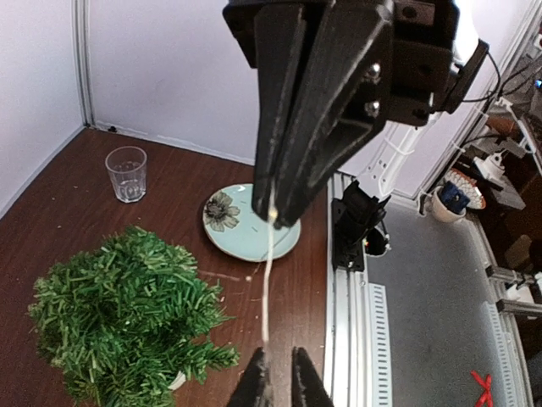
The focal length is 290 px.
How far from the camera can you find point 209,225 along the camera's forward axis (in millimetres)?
527

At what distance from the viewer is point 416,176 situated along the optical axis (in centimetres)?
73.8

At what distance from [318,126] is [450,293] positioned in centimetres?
66.4

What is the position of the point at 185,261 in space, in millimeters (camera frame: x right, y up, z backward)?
(-78, -41, -228)

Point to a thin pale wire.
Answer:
(266, 271)

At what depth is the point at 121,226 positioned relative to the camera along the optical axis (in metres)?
0.493

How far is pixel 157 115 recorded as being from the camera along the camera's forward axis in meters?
0.695

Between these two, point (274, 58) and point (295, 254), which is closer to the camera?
point (274, 58)

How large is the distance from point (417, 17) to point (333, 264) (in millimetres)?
512

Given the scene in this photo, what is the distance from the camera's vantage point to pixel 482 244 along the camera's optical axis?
0.735 metres

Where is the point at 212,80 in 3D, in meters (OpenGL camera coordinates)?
(-0.158, 0.312, -0.616)

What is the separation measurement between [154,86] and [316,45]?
69.3cm

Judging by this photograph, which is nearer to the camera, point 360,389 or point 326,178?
point 326,178

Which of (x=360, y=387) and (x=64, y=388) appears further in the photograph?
(x=360, y=387)

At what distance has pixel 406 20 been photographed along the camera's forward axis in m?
0.087

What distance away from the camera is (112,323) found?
0.163 meters

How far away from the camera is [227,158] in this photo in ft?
2.418

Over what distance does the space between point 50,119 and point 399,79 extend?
0.785 m
